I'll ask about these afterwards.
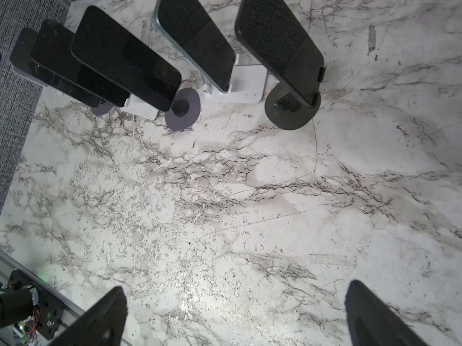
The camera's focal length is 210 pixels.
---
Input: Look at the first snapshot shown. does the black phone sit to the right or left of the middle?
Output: Left
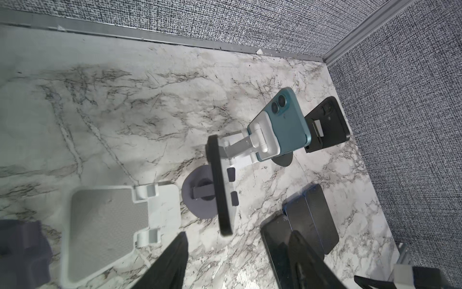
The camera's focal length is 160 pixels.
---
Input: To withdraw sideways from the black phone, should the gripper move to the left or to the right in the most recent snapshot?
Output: Left
